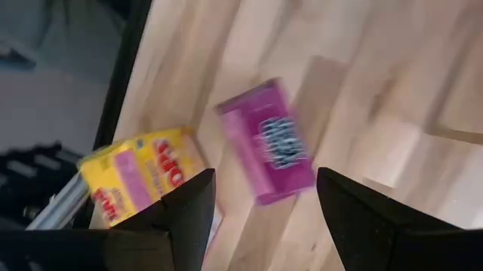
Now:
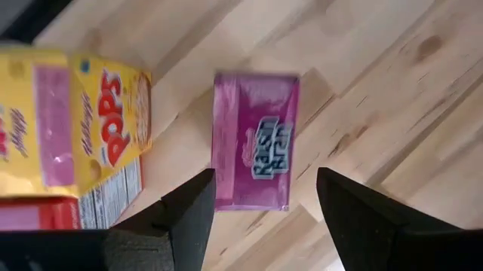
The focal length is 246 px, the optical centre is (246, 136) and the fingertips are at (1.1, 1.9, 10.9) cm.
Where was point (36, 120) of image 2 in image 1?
[125, 190]
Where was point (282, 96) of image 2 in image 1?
[269, 100]
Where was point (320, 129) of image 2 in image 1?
[347, 100]
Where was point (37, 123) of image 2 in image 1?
[126, 191]
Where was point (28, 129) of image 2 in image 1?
[124, 197]
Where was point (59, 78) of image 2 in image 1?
[128, 158]
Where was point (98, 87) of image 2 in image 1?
[154, 154]
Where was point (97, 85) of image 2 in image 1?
[153, 152]
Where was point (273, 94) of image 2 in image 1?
[262, 102]
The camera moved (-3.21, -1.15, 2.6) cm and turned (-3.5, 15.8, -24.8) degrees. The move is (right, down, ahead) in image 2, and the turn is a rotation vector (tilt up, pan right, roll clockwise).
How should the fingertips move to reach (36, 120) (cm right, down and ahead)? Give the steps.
Same point in image 1: (125, 190)
Lens distortion: small
Corrected for the turn = (125, 190) rotated by (3.5, -15.8, 24.8) degrees = (16, 101)
Shift in x = 16 - 36 = -20 px
Pixels from centre = 16 - 246 = -230 px
Depth = (focal length * move right - pixels from centre * move ahead) / shift = (246 * (-3.21) - (-230) * 2.6) / (-20) = (-789.66 - (-598)) / (-20) = -191.66 / (-20) = 9.6 cm
Right of the camera = (x - centre x) * depth / focal length = (36 - 246) * 9.6 / 246 = -8.2 cm
Down from the camera = (y - centre y) * depth / focal length = (120 - 136) * 9.6 / 246 = -0.6 cm
Offset = (right, down, depth) - fingertips = (-8.2, -0.6, 9.6) - (1.1, 1.9, 10.9) = (-9.3, -2.5, -1.3) cm
Between the fingers? no
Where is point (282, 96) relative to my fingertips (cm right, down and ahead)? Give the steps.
Same point in image 1: (269, 100)
Lens distortion: small
Corrected for the turn = (269, 100) rotated by (3.5, -15.8, 24.8) degrees = (219, 83)
Shift in x = 219 - 282 = -63 px
Pixels from centre = 219 - 246 = -27 px
Depth = (focal length * move right - pixels from centre * move ahead) / shift = (246 * (-3.21) - (-27) * 2.6) / (-63) = (-789.66 - (-70.2)) / (-63) = -719.46 / (-63) = 11.4 cm
Right of the camera = (x - centre x) * depth / focal length = (282 - 246) * 11.4 / 246 = 1.7 cm
Down from the camera = (y - centre y) * depth / focal length = (96 - 136) * 11.4 / 246 = -1.9 cm
Offset = (right, down, depth) - fingertips = (1.7, -1.9, 11.4) - (1.1, 1.9, 10.9) = (0.6, -3.8, 0.5) cm
Between the fingers? no
